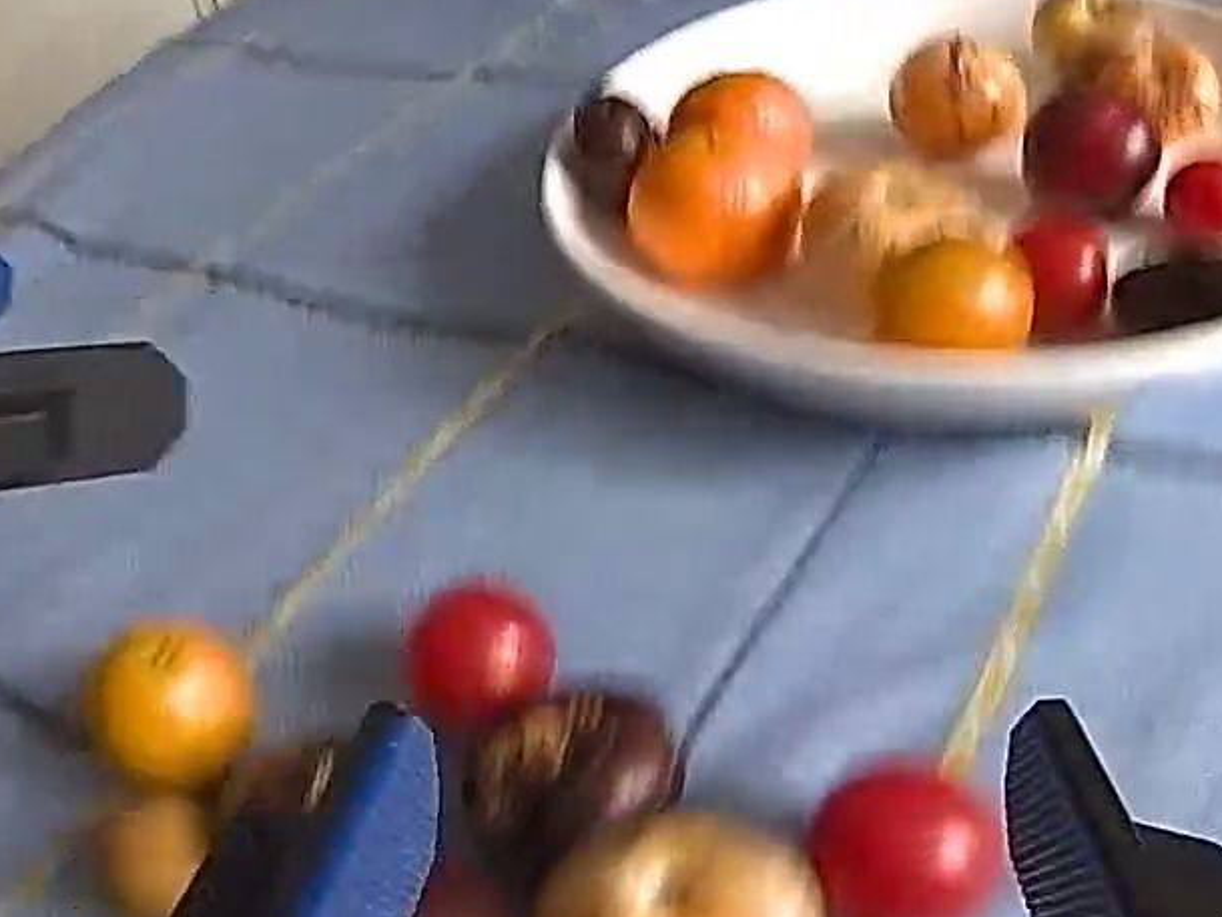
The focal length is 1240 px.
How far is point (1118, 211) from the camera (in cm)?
34.1
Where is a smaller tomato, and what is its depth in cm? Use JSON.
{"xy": [901, 845], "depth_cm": 18.7}
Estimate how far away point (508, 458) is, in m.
0.311
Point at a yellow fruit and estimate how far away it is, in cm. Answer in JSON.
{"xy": [167, 699], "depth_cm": 22.2}
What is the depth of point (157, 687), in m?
0.222
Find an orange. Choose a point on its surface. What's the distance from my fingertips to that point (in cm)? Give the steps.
Where the fingertips would meet: at (737, 757), depth ~ 12.9 cm
Orange: at (713, 211), depth ~ 32.3 cm
Ahead = object depth - fingertip depth = 32.3 - 12.9 = 19.4 cm
Right of the fingertips ~ -0.5 cm
Down from the fingertips ~ -9.0 cm
Straight-line distance = sqrt(ahead**2 + right**2 + down**2) = sqrt(19.4**2 + (-0.5)**2 + (-9.0)**2) = 21.4 cm
